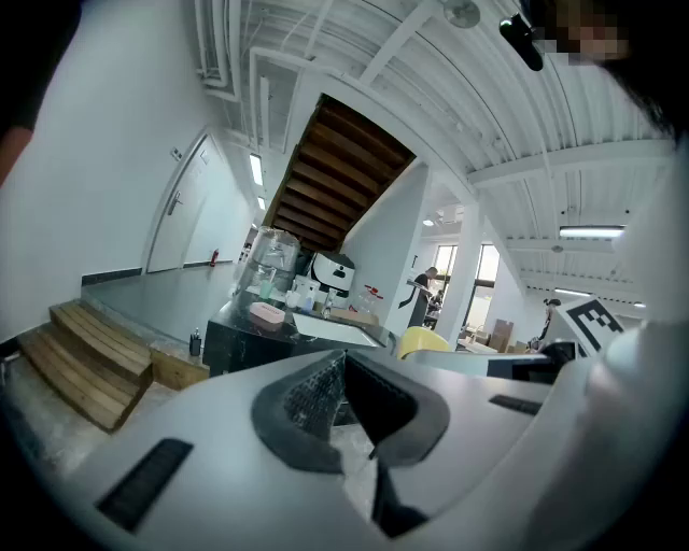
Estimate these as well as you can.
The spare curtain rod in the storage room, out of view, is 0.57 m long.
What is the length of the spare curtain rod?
0.57 m
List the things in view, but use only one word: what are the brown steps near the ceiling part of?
Staircase
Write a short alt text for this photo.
A fisheye view from a gripper shows a bright white room with a dark counter, a wooden staircase and a few people in the background.
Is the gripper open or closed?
It looks closed at the tips
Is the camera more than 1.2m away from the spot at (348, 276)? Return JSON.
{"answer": true}
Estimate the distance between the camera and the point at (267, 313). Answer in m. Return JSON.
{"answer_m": 0.5}
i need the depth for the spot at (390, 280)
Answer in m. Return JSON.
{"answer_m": 1.6}
